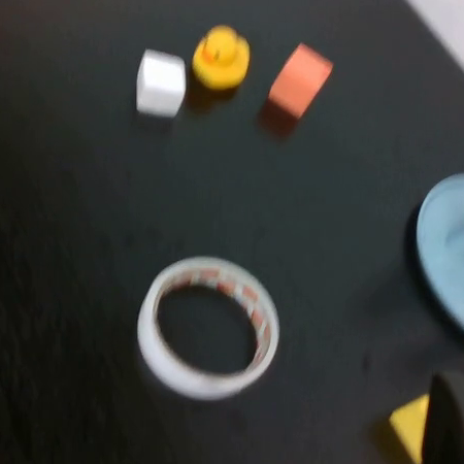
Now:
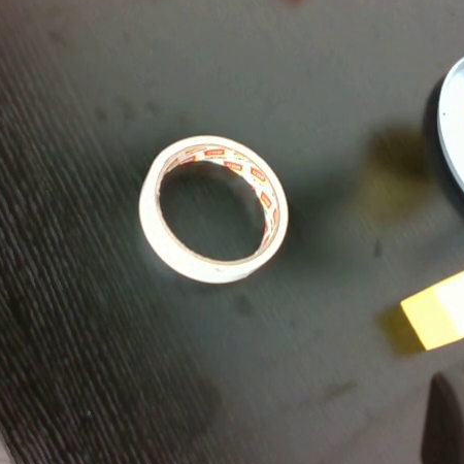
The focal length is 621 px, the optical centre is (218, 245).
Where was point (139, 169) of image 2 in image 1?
[138, 291]
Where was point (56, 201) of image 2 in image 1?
[59, 323]
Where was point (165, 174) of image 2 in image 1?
[162, 295]
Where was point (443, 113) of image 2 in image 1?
[423, 237]
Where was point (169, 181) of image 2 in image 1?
[167, 301]
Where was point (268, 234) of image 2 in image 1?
[260, 350]
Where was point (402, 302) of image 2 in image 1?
[392, 416]
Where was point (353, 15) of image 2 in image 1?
[333, 147]
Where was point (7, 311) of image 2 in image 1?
[9, 431]
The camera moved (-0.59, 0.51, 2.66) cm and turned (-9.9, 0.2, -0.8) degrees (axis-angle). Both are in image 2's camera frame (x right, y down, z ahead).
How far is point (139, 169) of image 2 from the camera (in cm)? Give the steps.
Same point in image 1: (138, 291)
Lens distortion: small
Corrected for the turn = (138, 291) rotated by (9.9, -0.2, 0.8) degrees = (136, 182)
Shift in y = 182 − 169 = 13 px
Pixels from centre = 182 − 245 = -63 px
Depth = (focal length × move down − pixels from centre × move ahead) / shift = (621 × 0.51 − (-63) × 2.66) / 13 = (316.71 − (-167.58)) / 13 = 484.29 / 13 = 37.3 cm
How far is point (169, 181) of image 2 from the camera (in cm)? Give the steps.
Same point in image 1: (167, 301)
Lens distortion: small
Corrected for the turn = (167, 301) rotated by (9.9, -0.2, 0.8) degrees = (165, 193)
Shift in y = 193 − 181 = 12 px
Pixels from centre = 193 − 245 = -52 px
Depth = (focal length × move down − pixels from centre × move ahead) / shift = (621 × 0.51 − (-52) × 2.66) / 12 = (316.71 − (-138.32)) / 12 = 455.03 / 12 = 37.9 cm
